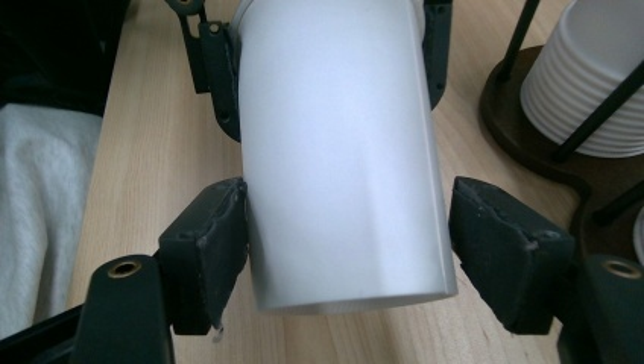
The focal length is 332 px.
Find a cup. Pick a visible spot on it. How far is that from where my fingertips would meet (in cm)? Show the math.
Where the fingertips would meet: pixel (347, 201), depth: about 11.2 cm
Cup: pixel (334, 114), depth: about 7.8 cm
Ahead = object depth - fingertip depth = 7.8 - 11.2 = -3.4 cm
Right of the fingertips: about -0.6 cm
Down from the fingertips: about -2.2 cm
Straight-line distance = sqrt(ahead^2 + right^2 + down^2) = sqrt((-3.4)^2 + (-0.6)^2 + (-2.2)^2) = 4.1 cm
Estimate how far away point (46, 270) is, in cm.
18.3
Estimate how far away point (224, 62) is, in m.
0.102
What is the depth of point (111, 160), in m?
0.226
